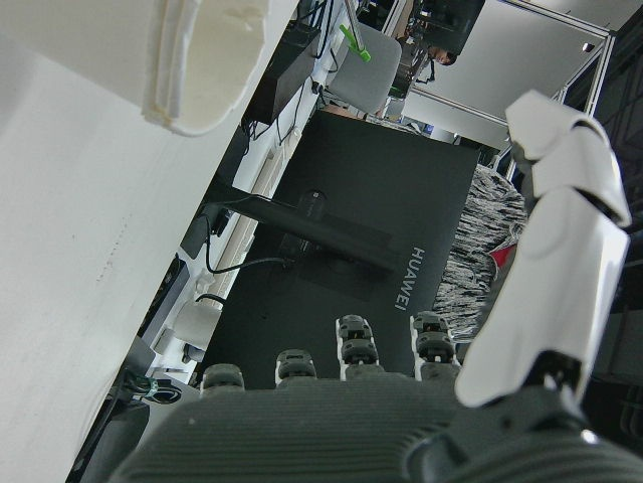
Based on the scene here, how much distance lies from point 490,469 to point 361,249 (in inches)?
24.09

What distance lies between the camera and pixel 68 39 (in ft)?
0.587

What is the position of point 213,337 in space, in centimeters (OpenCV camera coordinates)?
(-17.6, 14.9, 75.0)

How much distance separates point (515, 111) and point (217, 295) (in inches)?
35.81

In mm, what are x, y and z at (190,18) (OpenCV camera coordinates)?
(-44, -76, 156)

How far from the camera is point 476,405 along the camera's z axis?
0.300 feet

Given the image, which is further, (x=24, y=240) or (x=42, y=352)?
(x=42, y=352)

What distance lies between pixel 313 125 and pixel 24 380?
25.70 inches

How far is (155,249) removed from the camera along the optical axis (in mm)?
481

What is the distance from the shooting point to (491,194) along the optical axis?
1.501 meters

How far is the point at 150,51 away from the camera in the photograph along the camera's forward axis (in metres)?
0.161

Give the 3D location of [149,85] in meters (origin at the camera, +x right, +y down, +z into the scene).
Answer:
(-0.062, -0.057, 0.167)

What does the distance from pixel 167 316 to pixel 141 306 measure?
11.21 inches

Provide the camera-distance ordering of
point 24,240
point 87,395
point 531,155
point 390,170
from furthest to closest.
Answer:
point 390,170 > point 87,395 > point 24,240 > point 531,155

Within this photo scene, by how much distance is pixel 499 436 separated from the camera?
8.4cm

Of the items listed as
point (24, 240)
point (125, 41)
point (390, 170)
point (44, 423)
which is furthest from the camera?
point (390, 170)

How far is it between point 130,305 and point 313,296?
0.330 m

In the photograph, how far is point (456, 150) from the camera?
81.3 cm

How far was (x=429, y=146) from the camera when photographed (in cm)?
82.0

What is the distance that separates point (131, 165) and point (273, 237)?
16.48 inches

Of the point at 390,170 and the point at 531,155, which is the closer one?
the point at 531,155

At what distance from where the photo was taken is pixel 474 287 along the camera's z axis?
145.9 centimetres

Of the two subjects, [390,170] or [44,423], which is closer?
[44,423]
